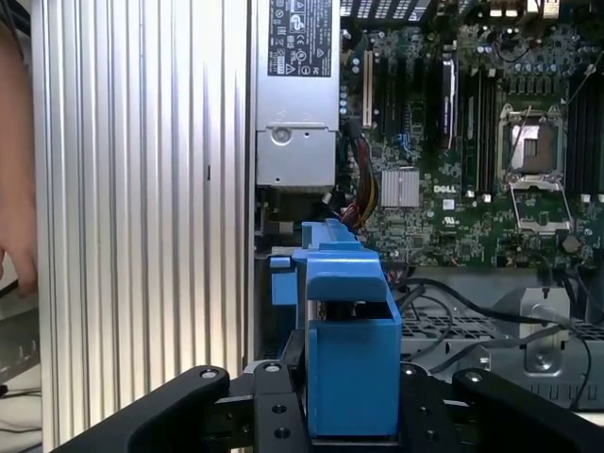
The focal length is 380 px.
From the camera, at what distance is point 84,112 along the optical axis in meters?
0.46

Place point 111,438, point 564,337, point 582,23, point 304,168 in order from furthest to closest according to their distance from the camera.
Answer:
point 582,23 > point 564,337 > point 304,168 > point 111,438

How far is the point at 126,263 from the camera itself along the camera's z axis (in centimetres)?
46.3

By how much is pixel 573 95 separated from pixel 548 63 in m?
0.05

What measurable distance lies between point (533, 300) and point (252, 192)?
29.4cm

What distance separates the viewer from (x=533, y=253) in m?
0.44

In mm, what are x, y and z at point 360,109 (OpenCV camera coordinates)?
(69, -142, 432)

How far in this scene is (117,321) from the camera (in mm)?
465

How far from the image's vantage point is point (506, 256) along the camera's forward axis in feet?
1.46

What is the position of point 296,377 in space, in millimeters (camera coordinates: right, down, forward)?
(-1, 44, 113)

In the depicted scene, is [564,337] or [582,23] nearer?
[564,337]

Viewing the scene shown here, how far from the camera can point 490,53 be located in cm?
42.7

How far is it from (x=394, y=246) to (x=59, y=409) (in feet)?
1.52

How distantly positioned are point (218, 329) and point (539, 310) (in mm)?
356

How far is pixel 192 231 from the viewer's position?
0.46 m

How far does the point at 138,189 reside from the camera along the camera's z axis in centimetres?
46.0

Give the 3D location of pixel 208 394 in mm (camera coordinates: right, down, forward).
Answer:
(-25, 43, 98)

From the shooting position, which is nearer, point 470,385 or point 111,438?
point 111,438

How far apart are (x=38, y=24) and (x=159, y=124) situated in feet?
0.63

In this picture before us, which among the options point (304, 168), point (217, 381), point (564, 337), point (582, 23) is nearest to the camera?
point (217, 381)

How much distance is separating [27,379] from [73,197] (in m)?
0.34

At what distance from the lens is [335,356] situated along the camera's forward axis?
94 millimetres

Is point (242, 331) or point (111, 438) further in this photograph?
point (242, 331)
